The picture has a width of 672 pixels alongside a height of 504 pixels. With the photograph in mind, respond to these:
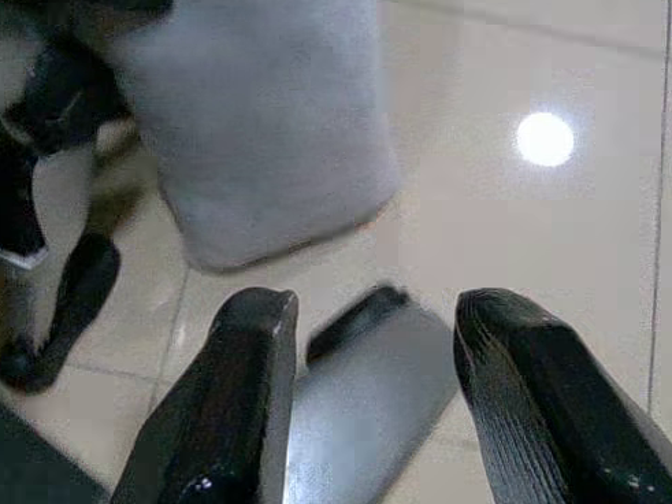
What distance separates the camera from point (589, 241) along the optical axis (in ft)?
2.257

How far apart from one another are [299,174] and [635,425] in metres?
0.470

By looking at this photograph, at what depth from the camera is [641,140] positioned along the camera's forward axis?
734mm

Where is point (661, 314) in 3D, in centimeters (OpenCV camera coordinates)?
(39.4, 7.6, 67.6)

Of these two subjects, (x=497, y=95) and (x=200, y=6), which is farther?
(x=497, y=95)

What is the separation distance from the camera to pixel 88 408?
59.6 centimetres

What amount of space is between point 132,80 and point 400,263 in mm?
365

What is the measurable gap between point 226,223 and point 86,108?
0.174m

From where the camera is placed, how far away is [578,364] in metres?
0.069

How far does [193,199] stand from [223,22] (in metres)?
0.179

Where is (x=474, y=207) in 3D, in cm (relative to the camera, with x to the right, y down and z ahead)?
(16.8, -5.4, 68.3)

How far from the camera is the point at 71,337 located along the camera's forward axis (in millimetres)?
613

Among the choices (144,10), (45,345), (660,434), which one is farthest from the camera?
(45,345)

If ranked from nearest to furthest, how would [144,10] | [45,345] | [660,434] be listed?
[660,434] → [144,10] → [45,345]

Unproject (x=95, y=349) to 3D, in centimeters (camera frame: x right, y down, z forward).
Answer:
(-26.7, 10.9, 61.4)

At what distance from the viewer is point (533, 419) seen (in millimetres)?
68

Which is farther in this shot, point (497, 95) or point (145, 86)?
point (497, 95)

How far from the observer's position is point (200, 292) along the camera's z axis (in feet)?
2.104

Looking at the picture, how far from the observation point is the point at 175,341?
2.051ft

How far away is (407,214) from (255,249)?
0.191 meters

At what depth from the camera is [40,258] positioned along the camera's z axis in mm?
503

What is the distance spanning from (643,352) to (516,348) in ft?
2.261

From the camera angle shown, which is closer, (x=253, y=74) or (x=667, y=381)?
(x=253, y=74)
